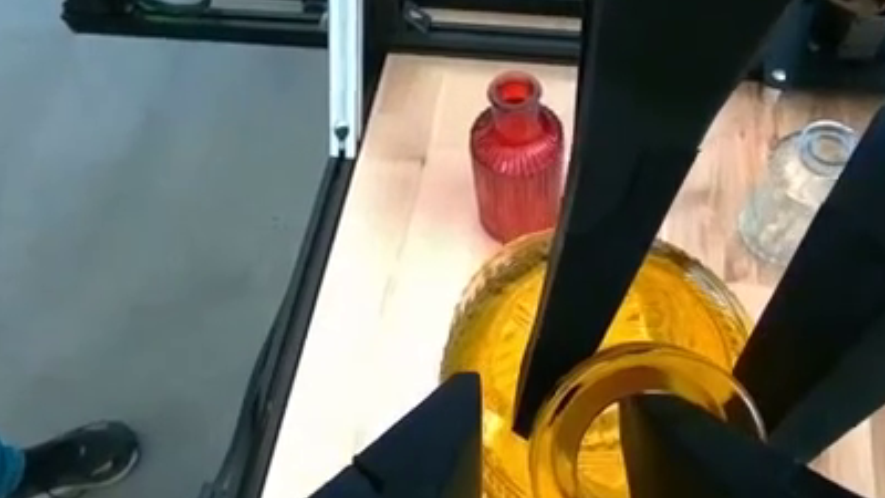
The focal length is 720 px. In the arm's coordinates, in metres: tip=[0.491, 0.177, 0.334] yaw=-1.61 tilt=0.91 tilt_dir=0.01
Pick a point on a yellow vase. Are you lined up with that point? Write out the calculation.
Yellow vase: at (556, 474)
Spot straight below the gripper: (568, 397)
Error right in the picture ~ -0.003 m
Error up in the picture ~ -0.010 m
Picture right, in the arm's axes = (cos(yaw), sin(yaw)) = (cos(-1.61), sin(-1.61)) = (-0.039, -0.999)
Picture up, in the arm's axes = (-sin(yaw), cos(yaw)) = (0.999, -0.039)
Move = error right * picture right + error up * picture up = -0.003 * (-0.039, -0.999) + (-0.010) * (0.999, -0.039) = (-0.010, 0.003) m
Target = tip + move = (0.491, 0.177) + (-0.010, 0.003) = (0.481, 0.180) m
Distance to move = sqrt((-0.010)**2 + 0.003**2) = 0.010 m
Lined up (within 0.02 m)? 0.010 < 0.02, so yes
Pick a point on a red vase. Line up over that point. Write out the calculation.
Red vase: at (516, 131)
Spot straight below the gripper: (568, 397)
Error right in the picture ~ -0.014 m
Error up in the picture ~ 0.234 m
Picture right, in the arm's axes = (cos(yaw), sin(yaw)) = (cos(-1.61), sin(-1.61)) = (-0.039, -0.999)
Picture up, in the arm's axes = (-sin(yaw), cos(yaw)) = (0.999, -0.039)
Move = error right * picture right + error up * picture up = -0.014 * (-0.039, -0.999) + 0.234 * (0.999, -0.039) = (0.234, 0.005) m
Target = tip + move = (0.491, 0.177) + (0.234, 0.005) = (0.725, 0.182) m
Distance to move = sqrt(0.234**2 + 0.005**2) = 0.234 m
Lined up already (within 0.02 m)? 0.234 >= 0.02, so no
